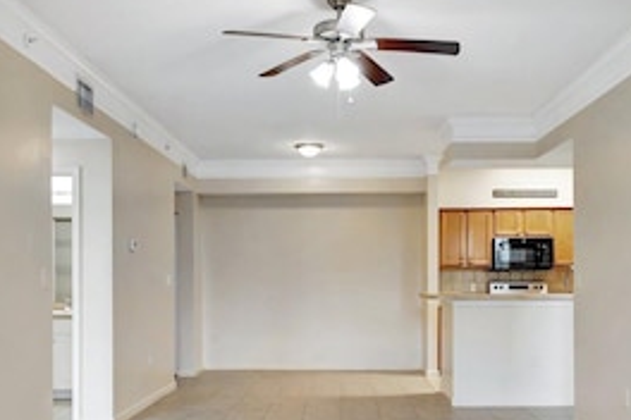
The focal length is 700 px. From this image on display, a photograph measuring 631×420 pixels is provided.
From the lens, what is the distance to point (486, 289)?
8532 mm

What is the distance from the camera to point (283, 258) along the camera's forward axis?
9.24m

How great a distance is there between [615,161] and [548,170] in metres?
3.87

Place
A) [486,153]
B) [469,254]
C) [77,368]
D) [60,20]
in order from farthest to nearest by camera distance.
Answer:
[469,254] > [486,153] > [77,368] > [60,20]

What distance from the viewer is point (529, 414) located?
19.1ft

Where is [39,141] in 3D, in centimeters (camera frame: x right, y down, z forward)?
(-159, -37, 417)

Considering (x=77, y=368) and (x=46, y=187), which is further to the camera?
(x=77, y=368)

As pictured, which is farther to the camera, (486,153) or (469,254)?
(469,254)

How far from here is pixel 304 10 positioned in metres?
3.80

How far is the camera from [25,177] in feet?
13.1

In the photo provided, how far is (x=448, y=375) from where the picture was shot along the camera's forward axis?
6620mm

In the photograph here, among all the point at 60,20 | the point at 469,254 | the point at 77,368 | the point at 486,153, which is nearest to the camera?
the point at 60,20

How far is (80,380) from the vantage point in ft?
17.5

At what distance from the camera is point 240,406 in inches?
248

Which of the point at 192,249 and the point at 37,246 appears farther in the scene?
the point at 192,249

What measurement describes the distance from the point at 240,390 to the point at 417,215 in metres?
3.42

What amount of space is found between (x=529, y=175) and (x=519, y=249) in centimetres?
95

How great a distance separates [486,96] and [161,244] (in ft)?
10.8

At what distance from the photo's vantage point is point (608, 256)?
14.9ft

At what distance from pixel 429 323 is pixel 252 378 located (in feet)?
7.38

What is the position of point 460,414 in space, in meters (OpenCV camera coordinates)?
(1.27, 1.80, 5.88)

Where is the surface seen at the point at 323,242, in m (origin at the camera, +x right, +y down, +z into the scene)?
(0.13, 0.46, 9.27)

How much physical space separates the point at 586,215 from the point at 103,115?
3.56 meters
